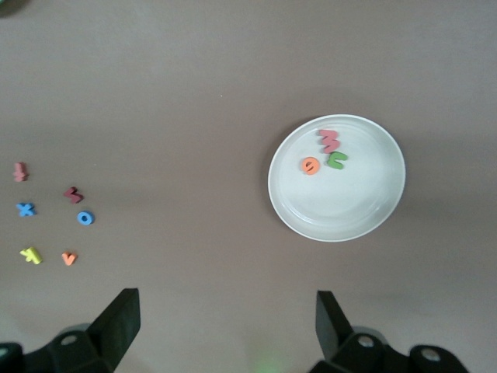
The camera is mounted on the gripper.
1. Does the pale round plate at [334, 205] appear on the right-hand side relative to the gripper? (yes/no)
Yes
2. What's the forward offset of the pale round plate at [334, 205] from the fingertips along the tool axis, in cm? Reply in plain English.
In the gripper's forward direction, the gap from the tips to the pale round plate at [334, 205] measures 31.2 cm.
